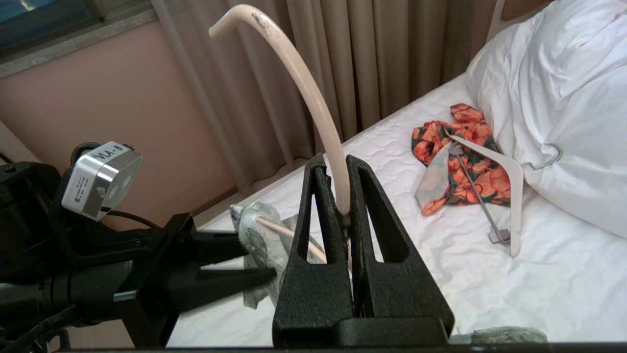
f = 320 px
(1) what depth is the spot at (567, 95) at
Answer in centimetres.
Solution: Approx. 75.6 centimetres.
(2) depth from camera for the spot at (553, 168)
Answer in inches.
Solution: Approx. 30.5 inches.
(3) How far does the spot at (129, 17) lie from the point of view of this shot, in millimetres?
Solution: Approx. 1231 millimetres.
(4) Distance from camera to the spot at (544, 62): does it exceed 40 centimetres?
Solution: Yes.
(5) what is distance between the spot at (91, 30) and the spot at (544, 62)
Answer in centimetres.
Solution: Approx. 151.6 centimetres.
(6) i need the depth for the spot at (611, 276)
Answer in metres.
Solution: Approx. 0.670 metres.
